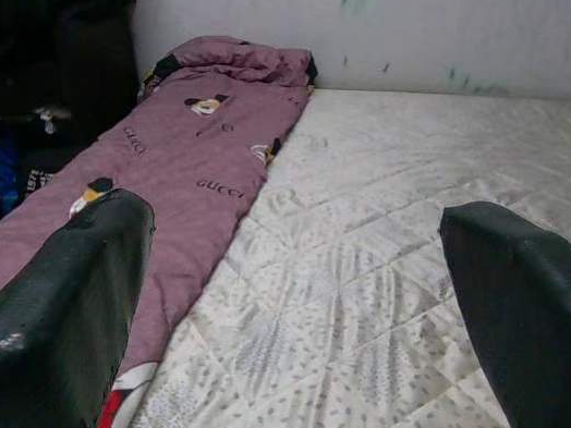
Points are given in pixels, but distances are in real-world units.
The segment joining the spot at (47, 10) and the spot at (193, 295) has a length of 792mm.
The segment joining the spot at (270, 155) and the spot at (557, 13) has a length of 851mm.
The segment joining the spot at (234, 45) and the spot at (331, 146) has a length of 501mm.
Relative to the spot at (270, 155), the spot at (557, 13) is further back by 213mm.
